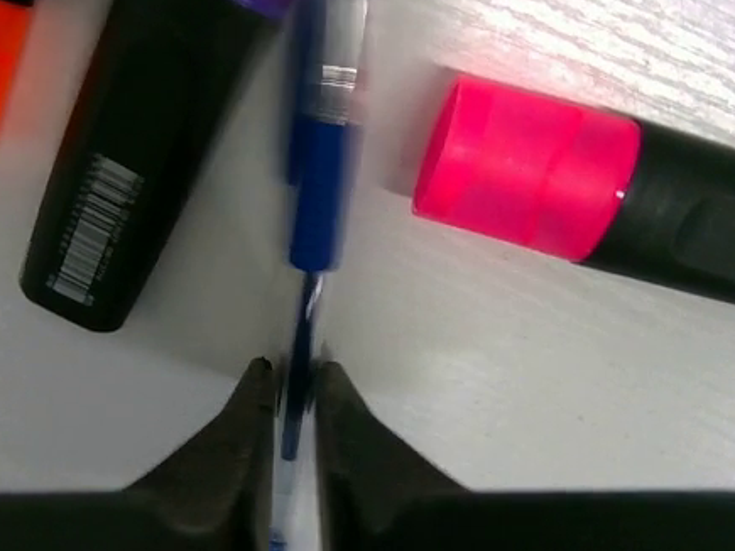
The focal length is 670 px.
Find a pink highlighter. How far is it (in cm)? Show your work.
Location: (620, 193)
Edges: (621, 272), (660, 127)
Apparent size = sqrt((660 - 621)^2 + (272 - 127)^2) = 150 px
Real size ≈ 2.6 cm
Depth = focal length * real size / apparent size = 670 * 2.6 / 150 = 11.6 cm
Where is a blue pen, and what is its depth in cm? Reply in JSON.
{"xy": [332, 32], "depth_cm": 11.7}
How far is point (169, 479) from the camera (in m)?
0.083
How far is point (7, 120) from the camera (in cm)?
13.1
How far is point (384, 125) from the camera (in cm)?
12.6
